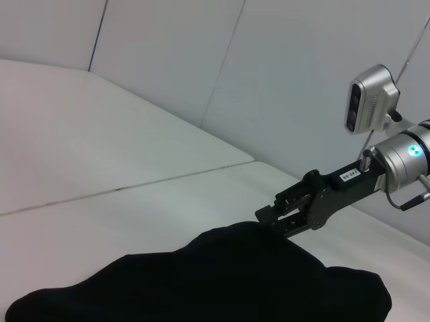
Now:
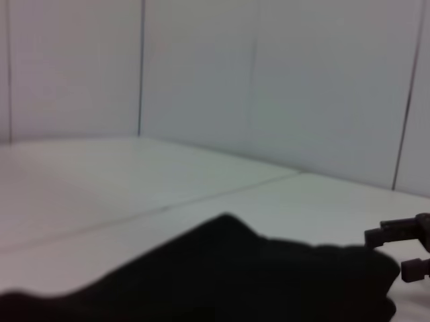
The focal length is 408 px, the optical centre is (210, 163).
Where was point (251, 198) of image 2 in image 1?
[209, 189]
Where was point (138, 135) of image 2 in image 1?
[89, 74]
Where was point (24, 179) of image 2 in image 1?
out of view
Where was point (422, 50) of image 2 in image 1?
[407, 73]
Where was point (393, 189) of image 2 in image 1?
hidden
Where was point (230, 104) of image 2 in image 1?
[199, 69]
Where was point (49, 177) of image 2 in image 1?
out of view
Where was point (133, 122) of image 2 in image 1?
[84, 57]
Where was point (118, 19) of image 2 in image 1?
out of view
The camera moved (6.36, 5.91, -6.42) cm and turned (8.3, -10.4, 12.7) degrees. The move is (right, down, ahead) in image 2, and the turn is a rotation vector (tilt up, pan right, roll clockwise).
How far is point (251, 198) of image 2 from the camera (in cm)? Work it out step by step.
Same point in image 1: (209, 189)
Lens distortion: small
Corrected for the turn = (209, 189) rotated by (-8.3, 10.4, -12.7) degrees = (297, 241)
Shift in x = 297 - 251 = 46 px
Pixels from centre = 297 - 210 = 87 px
Depth = (focal length · move right - pixels from centre · move ahead) / shift = (408 · 6.36 - 87 · (-6.42)) / 46 = (2594.88 - (-558.54)) / 46 = 3153.42 / 46 = 68.6 cm
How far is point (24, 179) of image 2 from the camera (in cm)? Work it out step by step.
Same point in image 1: out of view, so can't triangulate
Depth by eye ≈ 68.0 cm
